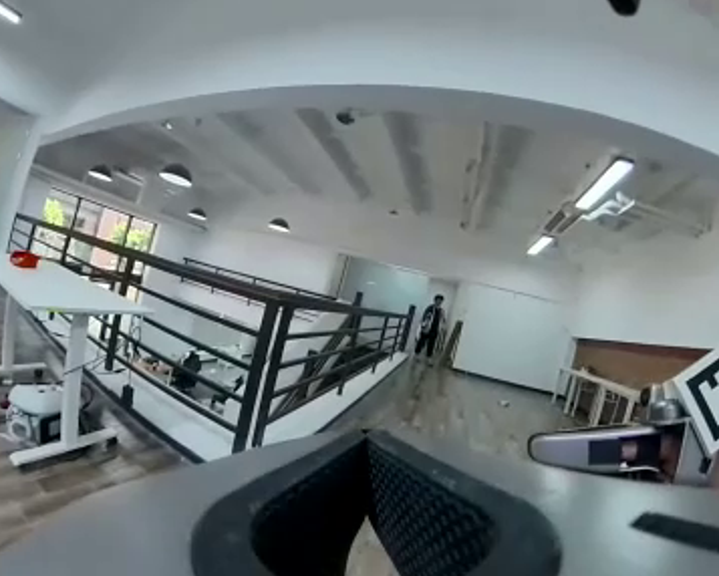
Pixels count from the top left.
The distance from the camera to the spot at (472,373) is 5.2 meters.
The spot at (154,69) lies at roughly 2.0 meters from the camera.
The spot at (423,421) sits 3.0 meters from the camera.
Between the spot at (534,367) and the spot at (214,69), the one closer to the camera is the spot at (214,69).
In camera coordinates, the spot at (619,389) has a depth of 3.3 meters.
